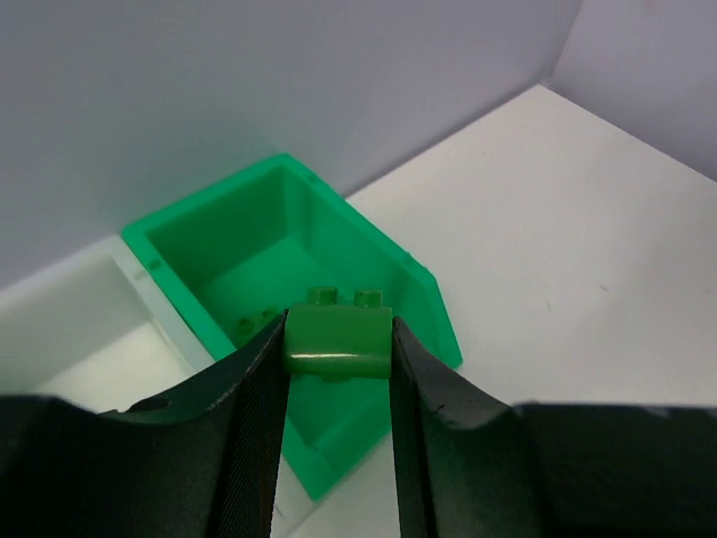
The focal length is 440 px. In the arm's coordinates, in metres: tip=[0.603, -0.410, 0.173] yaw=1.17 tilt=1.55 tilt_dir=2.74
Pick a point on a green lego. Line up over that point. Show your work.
Green lego: pixel (337, 346)
Spot straight below the gripper: (339, 323)
Gap right in the picture ~ 0.000 m
Gap up in the picture ~ -0.016 m
Picture right, in the arm's axes = (cos(yaw), sin(yaw)) = (cos(1.17), sin(1.17)) = (0.390, 0.921)
Picture up, in the arm's axes = (-sin(yaw), cos(yaw)) = (-0.921, 0.390)
Move = gap right * picture right + gap up * picture up = 0.000 * (0.390, 0.921) + (-0.016) * (-0.921, 0.390) = (0.015, -0.006) m
Target = tip + move = (0.603, -0.410) + (0.015, -0.006) = (0.618, -0.416) m
Distance to move = sqrt(0.015**2 + (-0.006)**2) = 0.016 m
Already lined up (within 0.02 m)? 0.016 < 0.02, so yes
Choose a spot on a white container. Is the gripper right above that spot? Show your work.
White container: pixel (67, 325)
Spot straight below the gripper: (339, 323)
Gap right in the picture ~ -0.162 m
Gap up in the picture ~ 0.055 m
Picture right, in the arm's axes = (cos(yaw), sin(yaw)) = (cos(1.17), sin(1.17)) = (0.390, 0.921)
Picture up, in the arm's axes = (-sin(yaw), cos(yaw)) = (-0.921, 0.390)
Move = gap right * picture right + gap up * picture up = -0.162 * (0.390, 0.921) + 0.055 * (-0.921, 0.390) = (-0.114, -0.128) m
Target = tip + move = (0.603, -0.410) + (-0.114, -0.128) = (0.489, -0.538) m
Distance to move = sqrt((-0.114)**2 + (-0.128)**2) = 0.171 m
Lined up (within 0.02 m)? 0.171 >= 0.02, so no
